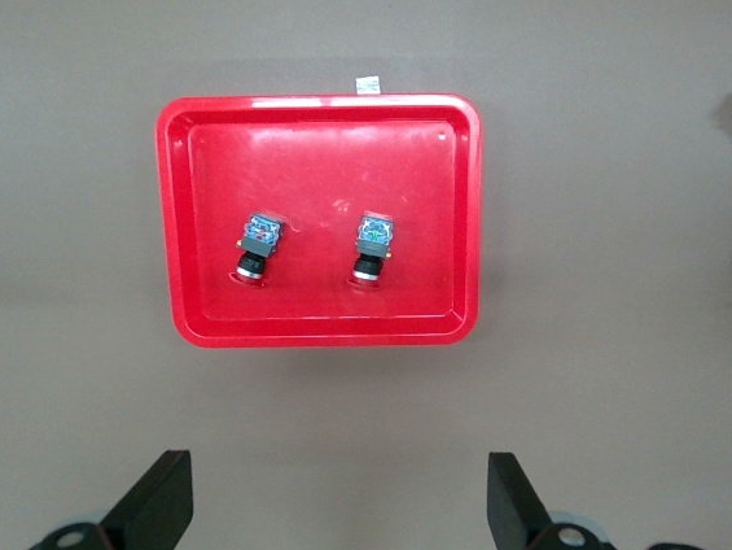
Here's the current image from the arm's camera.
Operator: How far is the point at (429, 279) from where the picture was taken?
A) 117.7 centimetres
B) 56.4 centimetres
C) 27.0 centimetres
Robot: B) 56.4 centimetres
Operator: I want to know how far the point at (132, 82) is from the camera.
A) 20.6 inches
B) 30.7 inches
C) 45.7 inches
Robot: A) 20.6 inches
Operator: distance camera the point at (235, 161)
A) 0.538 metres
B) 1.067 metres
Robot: A) 0.538 metres
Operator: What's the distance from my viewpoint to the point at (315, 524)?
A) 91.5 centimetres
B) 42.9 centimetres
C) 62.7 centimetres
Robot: C) 62.7 centimetres
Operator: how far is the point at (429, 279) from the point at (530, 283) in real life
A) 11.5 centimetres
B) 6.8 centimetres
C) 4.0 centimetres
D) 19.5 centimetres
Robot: A) 11.5 centimetres
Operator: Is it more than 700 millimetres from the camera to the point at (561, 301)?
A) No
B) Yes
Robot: A) No
